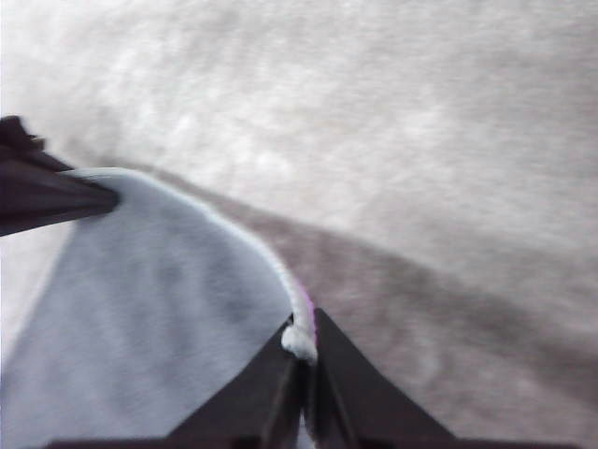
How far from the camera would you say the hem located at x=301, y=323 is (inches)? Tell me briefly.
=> The hem located at x=301, y=323 sits 4.5 in from the camera.
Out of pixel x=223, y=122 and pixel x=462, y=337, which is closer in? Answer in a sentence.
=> Of pixel x=223, y=122 and pixel x=462, y=337, nearest the camera position is pixel x=462, y=337.
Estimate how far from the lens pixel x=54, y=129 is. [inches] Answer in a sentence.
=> From the look of it, pixel x=54, y=129 is 13.6 in from the camera.
